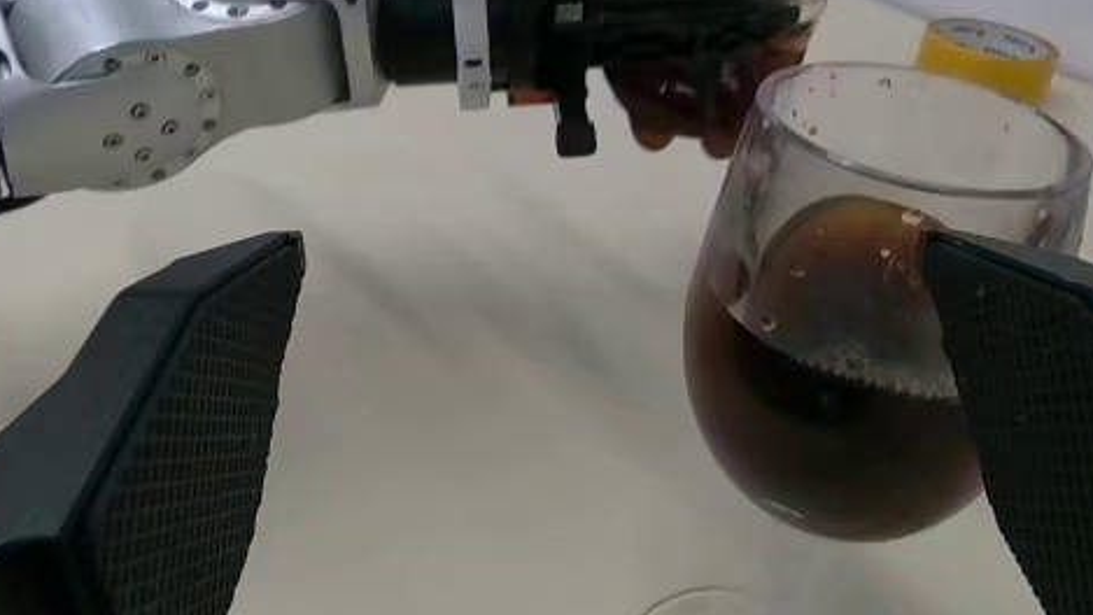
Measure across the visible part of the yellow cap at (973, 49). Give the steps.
Physical span: about 8.5 cm
Opposite edges: (926, 34), (1052, 75)
Apparent span = sqrt((1052 - 926)^2 + (75 - 34)^2) = 133 px
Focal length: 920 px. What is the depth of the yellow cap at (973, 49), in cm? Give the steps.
Depth = focal length * physical span / apparent span = 920 * 8.5 / 133 = 58.8 cm
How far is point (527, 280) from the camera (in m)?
0.41
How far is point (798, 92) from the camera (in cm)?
19.9
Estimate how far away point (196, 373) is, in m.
0.07
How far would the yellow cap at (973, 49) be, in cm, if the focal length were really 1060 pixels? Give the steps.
Depth = focal length * physical span / apparent span = 1060 * 8.5 / 133 = 67.7 cm
